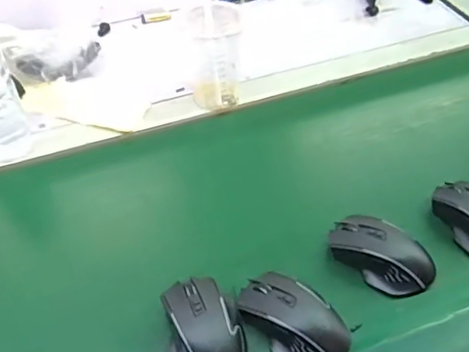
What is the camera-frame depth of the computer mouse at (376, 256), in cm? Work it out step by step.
Opposite edges: (338, 221), (426, 289)
Actual size parallel to the image plane ≈ 12.1 cm
Size in pixels = √((426 − 338)² + (289 − 221)²) = 111 px
Focal length ≈ 560 px
Depth = focal length × actual size ÷ size in pixels = 560 × 12.1 ÷ 111 = 61.0 cm
